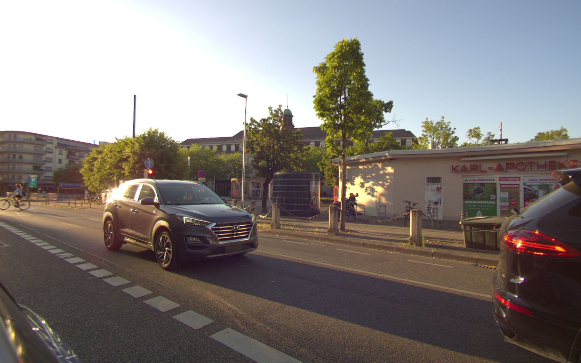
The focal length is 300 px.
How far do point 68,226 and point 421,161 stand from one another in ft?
58.5

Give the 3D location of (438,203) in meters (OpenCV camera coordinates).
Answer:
(8.73, 1.27, 17.34)

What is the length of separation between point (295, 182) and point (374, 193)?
550 centimetres

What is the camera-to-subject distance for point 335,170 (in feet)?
104

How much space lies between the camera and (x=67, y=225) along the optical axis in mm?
12359

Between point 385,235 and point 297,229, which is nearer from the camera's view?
point 385,235

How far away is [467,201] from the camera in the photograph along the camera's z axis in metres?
16.7

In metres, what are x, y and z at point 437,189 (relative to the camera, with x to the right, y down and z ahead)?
(8.76, 0.50, 17.41)

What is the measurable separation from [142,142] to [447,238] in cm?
2723

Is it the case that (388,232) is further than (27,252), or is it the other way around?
(388,232)

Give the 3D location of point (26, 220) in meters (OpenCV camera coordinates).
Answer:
(-12.24, 1.86, 14.26)

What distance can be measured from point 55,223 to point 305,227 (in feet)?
35.9

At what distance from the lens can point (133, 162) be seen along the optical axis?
27829 mm

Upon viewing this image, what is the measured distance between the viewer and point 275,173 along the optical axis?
22.9 m

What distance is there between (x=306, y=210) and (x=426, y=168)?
745cm

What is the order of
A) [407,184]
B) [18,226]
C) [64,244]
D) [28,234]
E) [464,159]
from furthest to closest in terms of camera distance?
[407,184] > [464,159] > [18,226] > [28,234] > [64,244]

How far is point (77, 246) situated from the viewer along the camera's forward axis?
303 inches

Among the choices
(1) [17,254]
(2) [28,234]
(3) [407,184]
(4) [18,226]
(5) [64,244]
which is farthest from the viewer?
(3) [407,184]

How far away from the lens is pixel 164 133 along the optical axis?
2969cm

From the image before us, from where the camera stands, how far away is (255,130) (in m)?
22.8

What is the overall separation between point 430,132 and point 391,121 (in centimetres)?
862

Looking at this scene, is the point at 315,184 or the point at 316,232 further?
the point at 315,184

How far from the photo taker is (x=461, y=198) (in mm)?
16791
